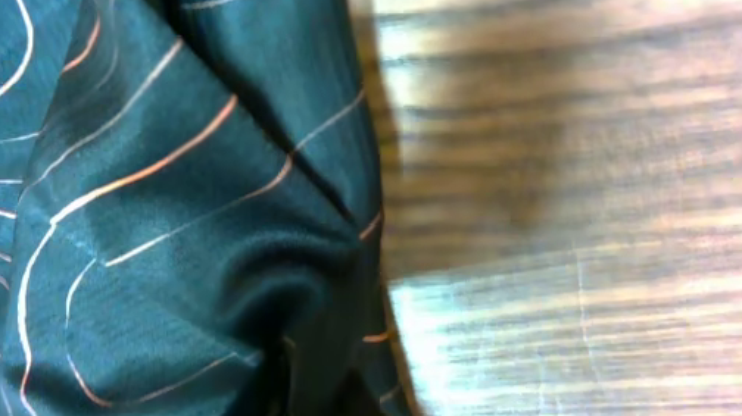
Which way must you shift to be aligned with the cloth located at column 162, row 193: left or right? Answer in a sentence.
For alignment with the cloth located at column 162, row 193, the direction of travel is left.
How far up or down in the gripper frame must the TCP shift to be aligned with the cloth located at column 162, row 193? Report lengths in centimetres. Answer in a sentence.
In the wrist view, the vertical jog that puts the tool tip in line with the cloth located at column 162, row 193 is 3.3 cm up.
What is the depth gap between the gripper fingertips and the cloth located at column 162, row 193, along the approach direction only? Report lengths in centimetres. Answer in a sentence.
The remaining forward travel before the fingers are even with the cloth located at column 162, row 193 is 1.8 cm.
